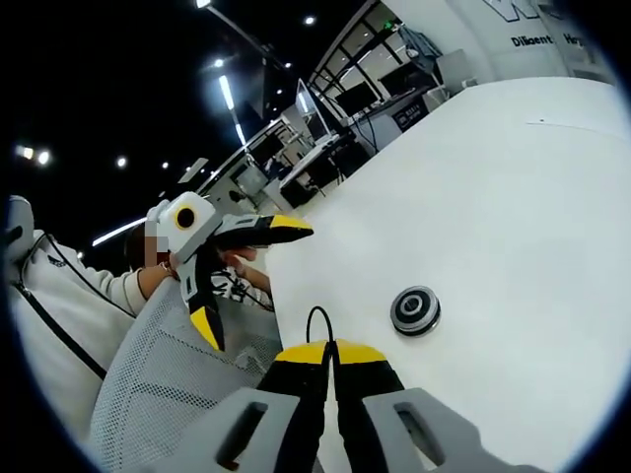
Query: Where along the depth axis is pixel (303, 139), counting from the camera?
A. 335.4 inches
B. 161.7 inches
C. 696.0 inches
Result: B
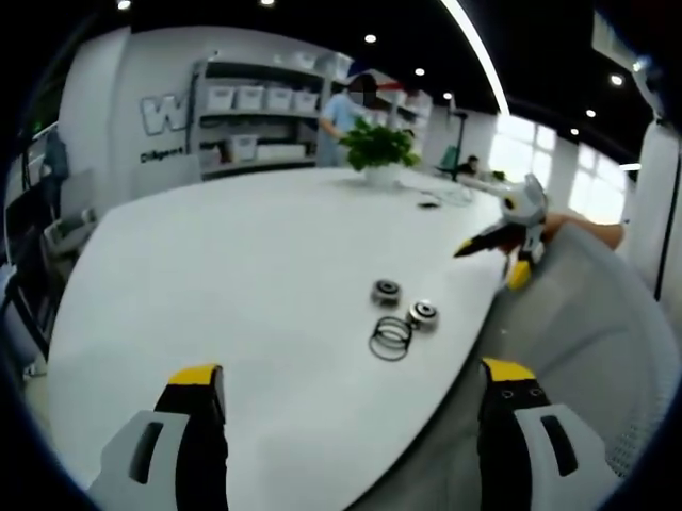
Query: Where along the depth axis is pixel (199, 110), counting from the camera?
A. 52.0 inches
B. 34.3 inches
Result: A
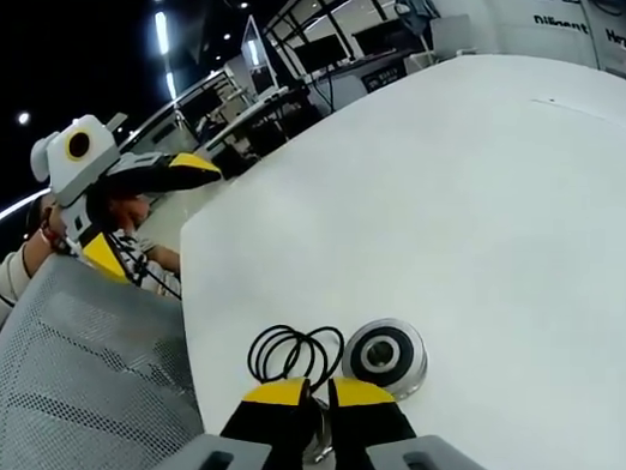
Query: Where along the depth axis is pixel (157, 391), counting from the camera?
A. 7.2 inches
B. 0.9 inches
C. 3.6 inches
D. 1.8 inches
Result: A
